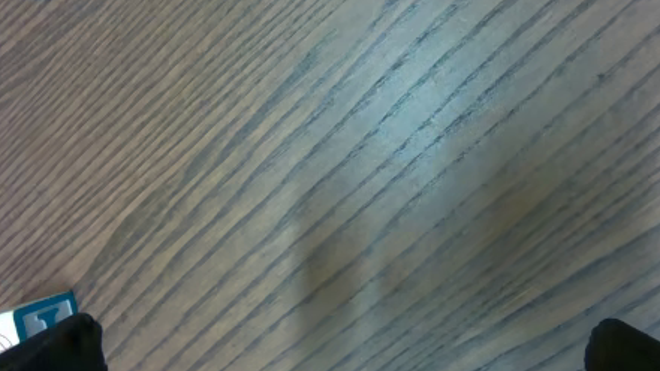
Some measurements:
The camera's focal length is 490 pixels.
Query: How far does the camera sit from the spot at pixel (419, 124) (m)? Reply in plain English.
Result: Looks like 0.175 meters.
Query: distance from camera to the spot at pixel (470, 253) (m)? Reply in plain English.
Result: Its depth is about 0.173 meters.
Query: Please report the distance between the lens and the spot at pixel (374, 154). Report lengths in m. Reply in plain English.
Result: Estimated at 0.181 meters.
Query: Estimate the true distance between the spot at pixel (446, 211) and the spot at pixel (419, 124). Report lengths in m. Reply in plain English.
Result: I get 0.033 meters.
